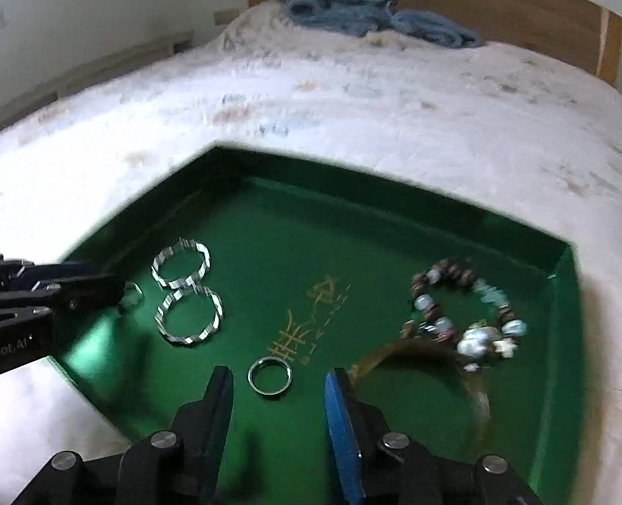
From the viewpoint of this photo, the spot at (x=511, y=286) is nineteen centimetres away.
The depth of the spot at (x=505, y=205) is twenty-six centimetres.
The camera sees the spot at (x=123, y=498) at a depth of five centimetres.
Between the spot at (x=375, y=266) and the spot at (x=126, y=101), the one that lies farther from the camera is the spot at (x=126, y=101).
The spot at (x=310, y=220) is at a depth of twenty-four centimetres.
The distance from the camera to the spot at (x=174, y=276) is twenty centimetres.
The distance from the spot at (x=511, y=286) to the spot at (x=126, y=101) is eighty-one centimetres.
